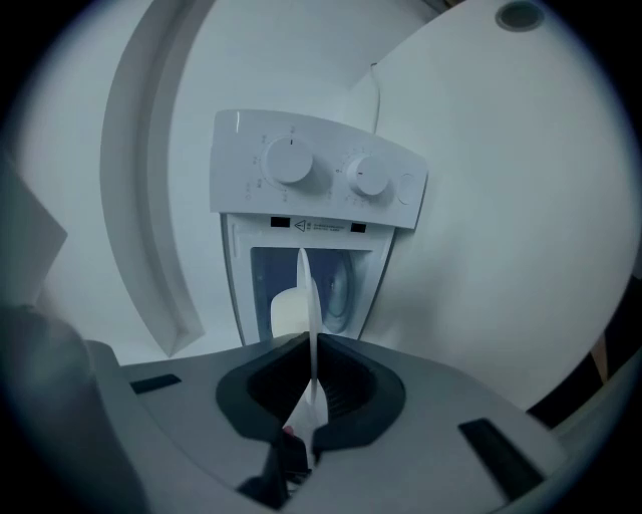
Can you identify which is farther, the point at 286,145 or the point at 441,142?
the point at 441,142

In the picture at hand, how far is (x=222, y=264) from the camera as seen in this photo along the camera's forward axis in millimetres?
497

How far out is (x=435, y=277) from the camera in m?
0.17

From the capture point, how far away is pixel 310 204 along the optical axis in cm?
14.2

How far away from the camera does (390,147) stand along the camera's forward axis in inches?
5.41

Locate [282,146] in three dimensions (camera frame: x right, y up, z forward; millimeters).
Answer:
(-31, 89, 104)

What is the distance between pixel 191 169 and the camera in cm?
34.3

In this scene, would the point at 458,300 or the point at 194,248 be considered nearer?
the point at 458,300

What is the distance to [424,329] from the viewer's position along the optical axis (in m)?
0.18

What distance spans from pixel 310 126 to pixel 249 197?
8.4 centimetres

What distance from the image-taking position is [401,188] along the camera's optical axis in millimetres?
162

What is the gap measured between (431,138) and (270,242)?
10.75 inches

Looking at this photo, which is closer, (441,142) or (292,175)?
(292,175)

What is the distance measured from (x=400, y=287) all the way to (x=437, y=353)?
11.6cm

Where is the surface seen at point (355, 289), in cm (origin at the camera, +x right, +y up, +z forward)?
(6.7, -6.4, 28.7)

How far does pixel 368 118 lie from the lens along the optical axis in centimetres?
28.4

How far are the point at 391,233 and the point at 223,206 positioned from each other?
0.23 meters
